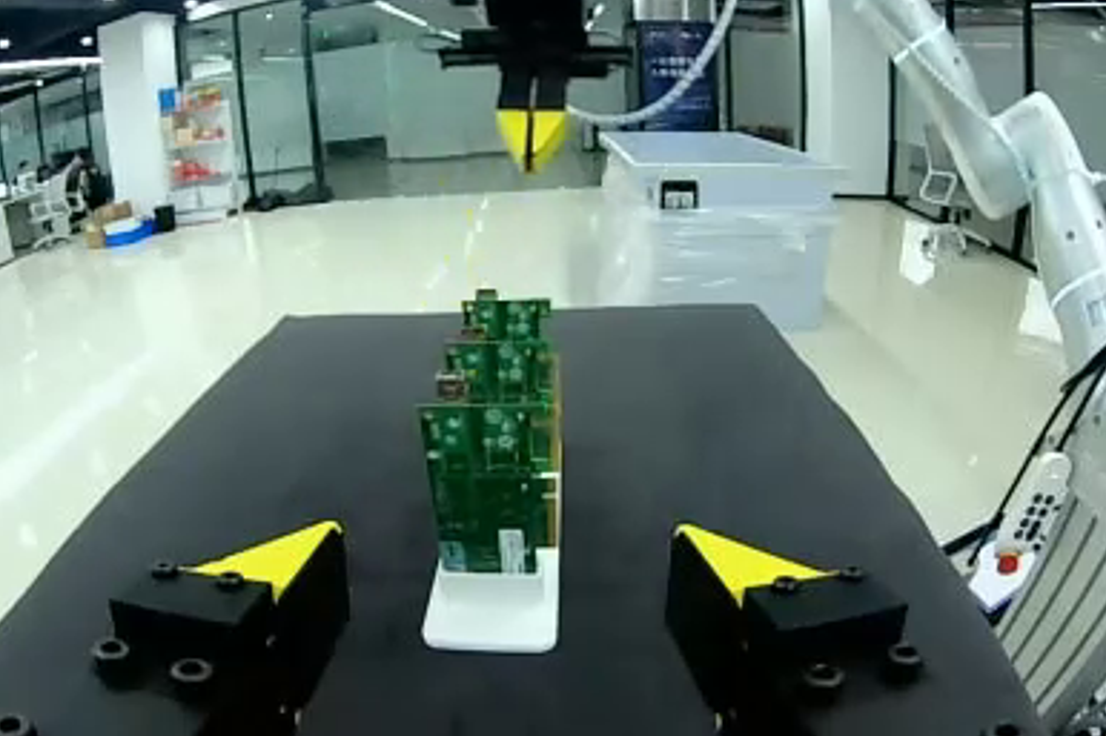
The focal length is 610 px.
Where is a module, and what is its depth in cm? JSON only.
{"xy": [491, 428], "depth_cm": 29.8}
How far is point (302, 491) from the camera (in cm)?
46.5
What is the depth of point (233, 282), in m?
3.67
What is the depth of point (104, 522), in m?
0.40
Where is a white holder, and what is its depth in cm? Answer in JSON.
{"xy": [482, 614], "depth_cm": 33.5}
